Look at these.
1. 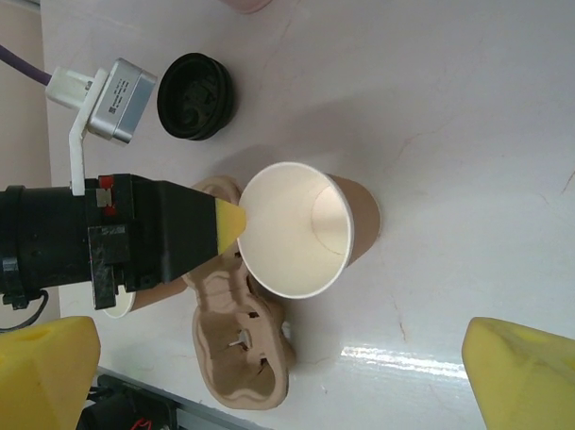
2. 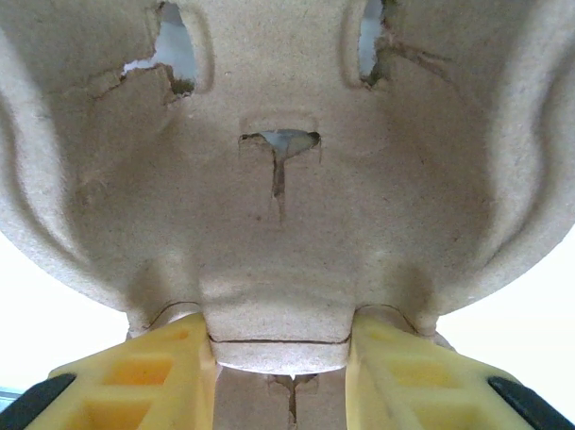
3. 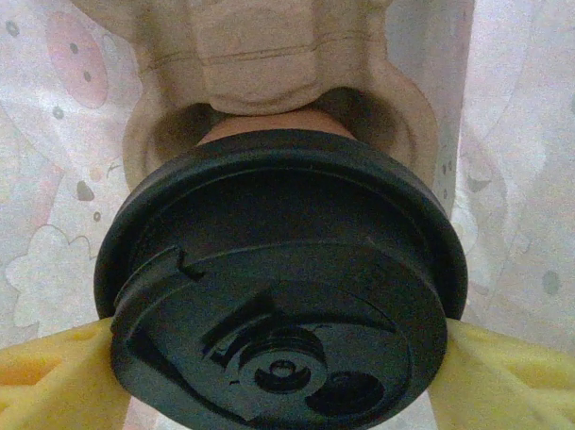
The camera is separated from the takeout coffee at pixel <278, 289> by 0.06 m.
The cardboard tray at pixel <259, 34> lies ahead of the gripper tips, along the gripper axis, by 0.04 m.
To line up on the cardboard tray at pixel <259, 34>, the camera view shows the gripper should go up.
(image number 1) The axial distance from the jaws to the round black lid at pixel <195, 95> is 0.36 m.
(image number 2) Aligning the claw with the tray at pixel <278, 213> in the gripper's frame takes 0.00 m to the left and 0.03 m up.
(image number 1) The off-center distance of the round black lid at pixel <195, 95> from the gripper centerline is 0.09 m to the left.
